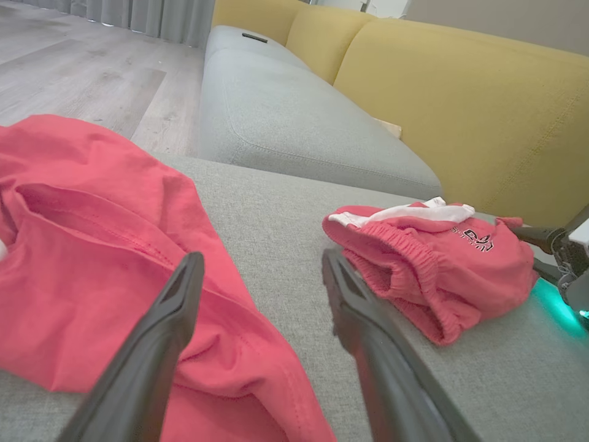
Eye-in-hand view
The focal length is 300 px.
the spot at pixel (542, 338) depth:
28.1cm
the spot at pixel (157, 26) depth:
291.3cm
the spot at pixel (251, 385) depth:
13.2cm
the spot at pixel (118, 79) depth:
158.6cm
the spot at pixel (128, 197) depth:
17.0cm
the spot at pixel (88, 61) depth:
167.1cm
